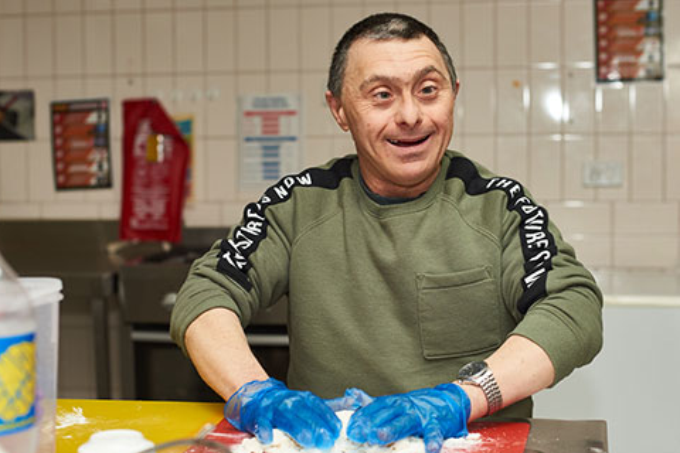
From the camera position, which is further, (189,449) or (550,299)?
(550,299)

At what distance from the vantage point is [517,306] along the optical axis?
1474 mm

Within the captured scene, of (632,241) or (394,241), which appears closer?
(394,241)

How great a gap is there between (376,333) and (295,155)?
1.62 m

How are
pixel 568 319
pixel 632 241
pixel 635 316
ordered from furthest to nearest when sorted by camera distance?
pixel 632 241
pixel 635 316
pixel 568 319

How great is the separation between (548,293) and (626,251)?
1.65m

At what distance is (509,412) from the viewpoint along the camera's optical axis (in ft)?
4.96

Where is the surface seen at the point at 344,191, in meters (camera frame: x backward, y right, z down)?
(-1.68, 0.01, -0.06)

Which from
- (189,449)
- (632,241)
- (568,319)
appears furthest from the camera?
(632,241)

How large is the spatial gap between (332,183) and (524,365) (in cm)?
57

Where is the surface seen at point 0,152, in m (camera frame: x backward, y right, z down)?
(-3.34, -1.23, -0.27)

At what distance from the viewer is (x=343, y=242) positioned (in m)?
1.63

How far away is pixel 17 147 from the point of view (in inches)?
131

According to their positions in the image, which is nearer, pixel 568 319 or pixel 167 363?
pixel 568 319

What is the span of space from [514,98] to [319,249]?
5.15 ft

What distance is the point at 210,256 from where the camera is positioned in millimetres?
1579

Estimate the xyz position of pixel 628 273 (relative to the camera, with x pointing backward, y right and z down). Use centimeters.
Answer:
(-286, 92, 15)

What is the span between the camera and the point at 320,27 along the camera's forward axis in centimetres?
310

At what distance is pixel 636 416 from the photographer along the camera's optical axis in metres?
2.41

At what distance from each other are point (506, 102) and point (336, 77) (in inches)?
57.2

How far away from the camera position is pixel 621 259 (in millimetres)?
2937

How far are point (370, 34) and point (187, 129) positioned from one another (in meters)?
1.72

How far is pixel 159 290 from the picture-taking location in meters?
2.73
